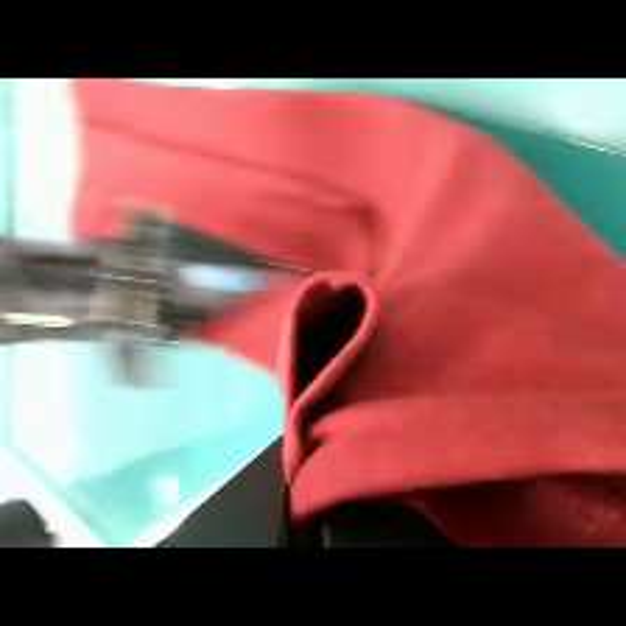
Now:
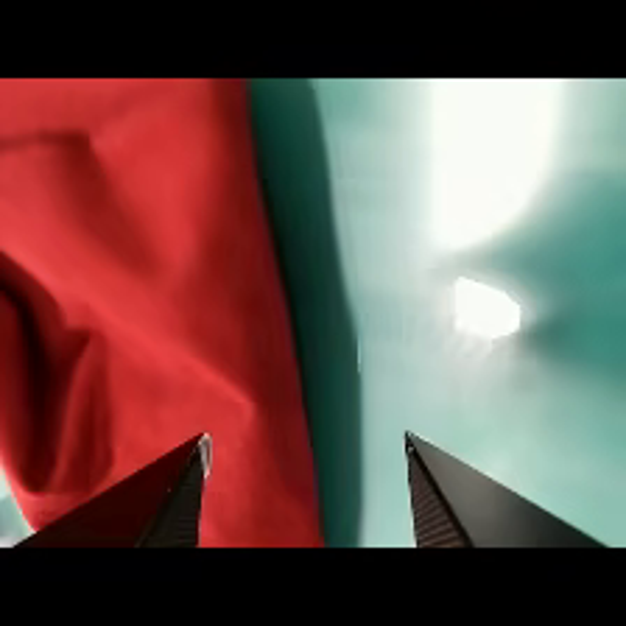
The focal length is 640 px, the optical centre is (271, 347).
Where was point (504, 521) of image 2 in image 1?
on the gripper
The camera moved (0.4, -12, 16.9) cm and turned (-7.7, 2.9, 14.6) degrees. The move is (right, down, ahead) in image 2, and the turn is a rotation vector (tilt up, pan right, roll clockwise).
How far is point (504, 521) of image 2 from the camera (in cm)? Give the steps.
In image 1: it moves with the camera, so can't triangulate
Depth: about 11.4 cm
